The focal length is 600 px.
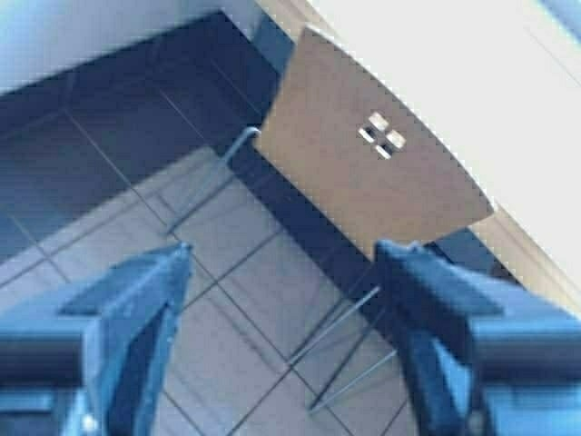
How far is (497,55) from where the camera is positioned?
1.19m

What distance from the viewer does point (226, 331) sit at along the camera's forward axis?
1.45 meters

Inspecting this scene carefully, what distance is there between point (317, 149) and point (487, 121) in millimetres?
312

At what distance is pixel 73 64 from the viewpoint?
137.9 cm

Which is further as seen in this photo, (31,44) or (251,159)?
(251,159)

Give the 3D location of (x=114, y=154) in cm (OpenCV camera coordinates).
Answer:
(-45.2, -20.9, 153.2)

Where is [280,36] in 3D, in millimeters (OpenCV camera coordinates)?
(-30, -536, 1604)

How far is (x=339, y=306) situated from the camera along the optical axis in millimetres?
1621

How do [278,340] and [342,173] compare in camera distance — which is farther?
[278,340]

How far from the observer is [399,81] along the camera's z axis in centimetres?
101.9

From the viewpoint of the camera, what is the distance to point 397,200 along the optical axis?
3.362ft

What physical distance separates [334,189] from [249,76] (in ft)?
2.55

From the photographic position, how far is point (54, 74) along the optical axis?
4.457 ft

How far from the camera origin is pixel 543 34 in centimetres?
130.8

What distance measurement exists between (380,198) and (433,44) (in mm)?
317

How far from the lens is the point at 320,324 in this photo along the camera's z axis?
157.0 cm

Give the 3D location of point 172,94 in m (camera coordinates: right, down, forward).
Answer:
(-0.337, -0.400, 1.689)

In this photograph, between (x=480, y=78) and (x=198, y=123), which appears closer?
(x=480, y=78)

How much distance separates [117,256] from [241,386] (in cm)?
42.3

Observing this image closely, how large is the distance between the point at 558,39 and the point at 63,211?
1.20 m

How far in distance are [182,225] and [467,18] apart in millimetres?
821
